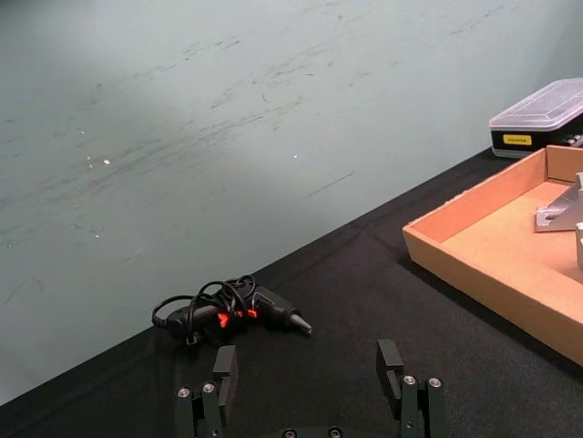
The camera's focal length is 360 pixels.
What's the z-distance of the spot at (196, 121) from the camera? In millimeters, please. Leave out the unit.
643
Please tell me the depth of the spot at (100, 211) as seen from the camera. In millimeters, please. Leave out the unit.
636
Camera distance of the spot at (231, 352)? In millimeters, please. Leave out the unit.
167
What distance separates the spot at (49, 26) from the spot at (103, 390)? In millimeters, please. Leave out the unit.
527
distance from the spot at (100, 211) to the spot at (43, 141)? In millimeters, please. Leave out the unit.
142
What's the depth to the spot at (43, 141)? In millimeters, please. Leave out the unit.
582
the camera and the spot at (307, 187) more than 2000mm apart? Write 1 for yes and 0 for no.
0
